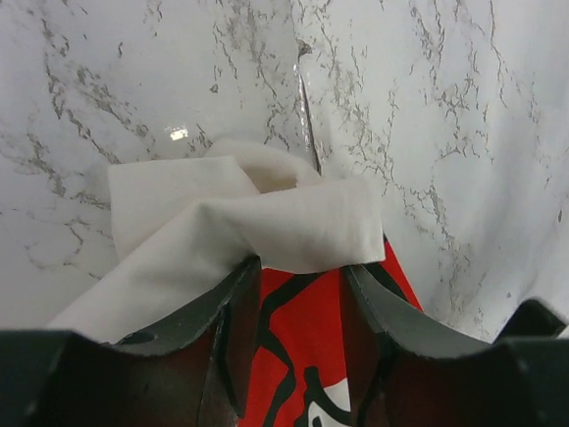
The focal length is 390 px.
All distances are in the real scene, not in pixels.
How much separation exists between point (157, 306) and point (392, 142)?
123 millimetres

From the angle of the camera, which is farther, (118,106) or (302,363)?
(302,363)

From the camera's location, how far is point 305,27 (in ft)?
0.45

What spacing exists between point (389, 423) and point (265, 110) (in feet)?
0.35

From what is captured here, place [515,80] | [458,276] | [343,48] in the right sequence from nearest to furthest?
[343,48], [515,80], [458,276]

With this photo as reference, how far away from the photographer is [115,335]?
135mm

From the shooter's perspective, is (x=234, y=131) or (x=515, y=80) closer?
(x=234, y=131)

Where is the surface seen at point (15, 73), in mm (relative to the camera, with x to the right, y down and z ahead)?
(-69, -36, 100)

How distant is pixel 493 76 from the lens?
0.660 ft

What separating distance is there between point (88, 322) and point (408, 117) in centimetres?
15.6

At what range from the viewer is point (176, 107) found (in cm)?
12.3

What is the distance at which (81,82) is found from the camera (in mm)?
108

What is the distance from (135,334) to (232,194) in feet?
0.25

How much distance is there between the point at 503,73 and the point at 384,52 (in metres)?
0.09

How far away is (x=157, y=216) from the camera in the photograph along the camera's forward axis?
130 mm

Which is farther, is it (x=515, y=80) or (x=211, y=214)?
(x=515, y=80)

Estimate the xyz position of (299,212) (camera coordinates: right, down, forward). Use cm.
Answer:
(0.5, 0.0, 12.7)

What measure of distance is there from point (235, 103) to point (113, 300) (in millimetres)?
78

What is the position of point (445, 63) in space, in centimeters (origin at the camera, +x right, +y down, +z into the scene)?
(7.7, -7.2, 17.9)

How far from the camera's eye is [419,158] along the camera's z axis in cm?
19.2

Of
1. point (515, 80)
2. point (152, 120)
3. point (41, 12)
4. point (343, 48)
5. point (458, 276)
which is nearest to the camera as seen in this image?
point (41, 12)

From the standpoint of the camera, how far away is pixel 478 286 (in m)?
0.28

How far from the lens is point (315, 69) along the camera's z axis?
0.473 feet
